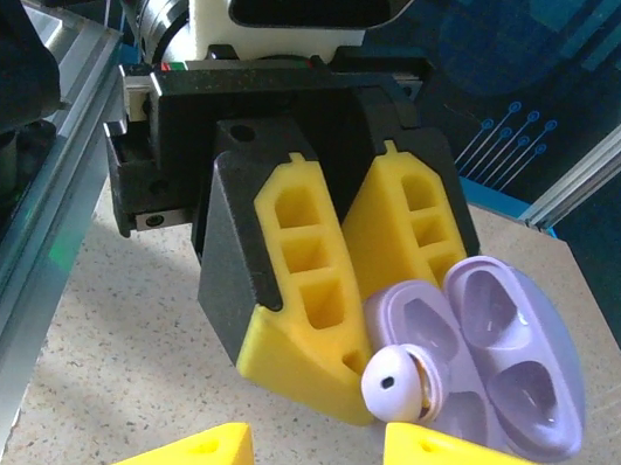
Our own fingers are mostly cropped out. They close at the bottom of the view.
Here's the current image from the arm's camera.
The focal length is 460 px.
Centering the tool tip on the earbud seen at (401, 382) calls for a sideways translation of 0.016 meters right.
